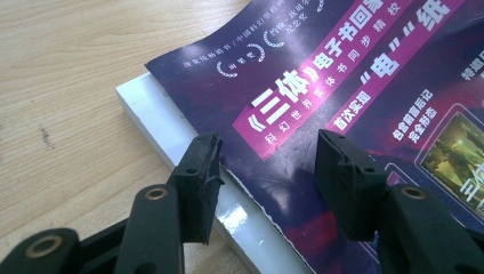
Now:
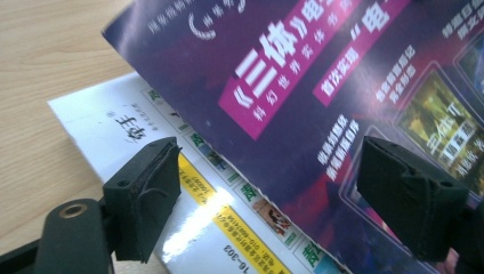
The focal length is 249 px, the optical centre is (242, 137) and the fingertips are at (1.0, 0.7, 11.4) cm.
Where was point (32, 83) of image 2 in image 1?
[89, 63]
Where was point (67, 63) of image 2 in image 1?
[119, 44]
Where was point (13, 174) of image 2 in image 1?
[80, 141]
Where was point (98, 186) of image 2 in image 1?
[153, 156]
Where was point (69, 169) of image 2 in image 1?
[126, 139]
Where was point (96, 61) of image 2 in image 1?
[144, 42]
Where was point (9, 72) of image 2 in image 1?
[69, 53]
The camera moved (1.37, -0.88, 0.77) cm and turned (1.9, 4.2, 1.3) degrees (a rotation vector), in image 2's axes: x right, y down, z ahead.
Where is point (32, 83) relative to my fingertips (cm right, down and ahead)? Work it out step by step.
In image 1: (89, 63)
Lens distortion: small
Corrected for the turn = (89, 63) rotated by (-1.9, -4.2, -1.3) degrees = (63, 72)
Parallax in x = 63 - 32 = 31 px
Pixels from centre = 63 - 242 = -179 px
Depth = (focal length × move right - pixels from centre × move ahead) / parallax = (249 × 1.37 - (-179) × 0.77) / 31 = (341.13 - (-137.83)) / 31 = 478.96 / 31 = 15.5 cm
Right of the camera = (x - centre x) × depth / focal length = (32 - 242) × 15.5 / 249 = -13.1 cm
Down from the camera = (y - centre y) × depth / focal length = (83 - 137) × 15.5 / 249 = -3.4 cm
Offset = (right, down, depth) - fingertips = (-13.1, -3.4, 15.5) - (1.0, 0.7, 11.4) = (-14.1, -4.1, 4.1) cm
Would the fingertips close on that exact spot? no
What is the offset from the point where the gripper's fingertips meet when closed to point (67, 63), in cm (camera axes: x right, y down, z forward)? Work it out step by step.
In image 1: (119, 44)
Lens distortion: small
Corrected for the turn = (119, 44) rotated by (-1.9, -4.2, -1.3) degrees = (95, 53)
Parallax in x = 95 - 67 = 28 px
Pixels from centre = 95 - 242 = -147 px
Depth = (focal length × move right - pixels from centre × move ahead) / parallax = (249 × 1.37 - (-147) × 0.77) / 28 = (341.13 - (-113.19)) / 28 = 454.32 / 28 = 16.2 cm
Right of the camera = (x - centre x) × depth / focal length = (67 - 242) × 16.2 / 249 = -11.4 cm
Down from the camera = (y - centre y) × depth / focal length = (63 - 137) × 16.2 / 249 = -4.8 cm
Offset = (right, down, depth) - fingertips = (-11.4, -4.8, 16.2) - (1.0, 0.7, 11.4) = (-12.4, -5.5, 4.8) cm
Would the fingertips close on that exact spot? no
